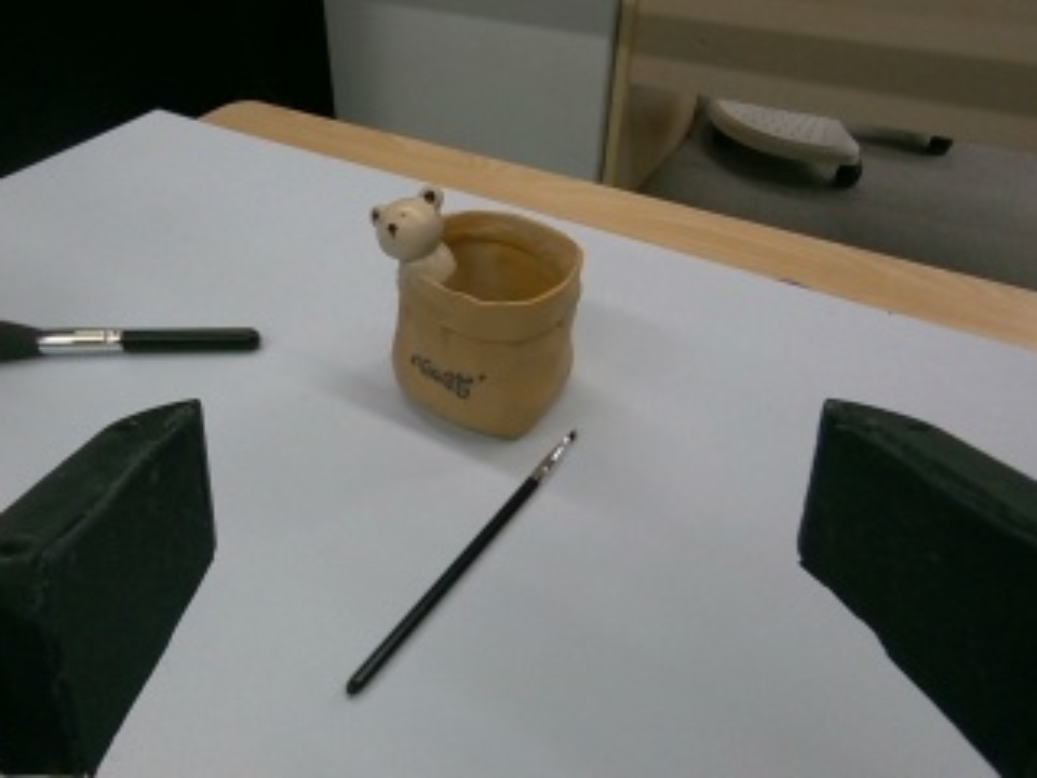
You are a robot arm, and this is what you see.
**Not the length, the width: how wide is the tan pot?**
7.5 centimeters

**Please report the distance between the lens and the tan pot.**
27.7 centimeters

**camera to the thin brush distance pls**
27.0 centimeters

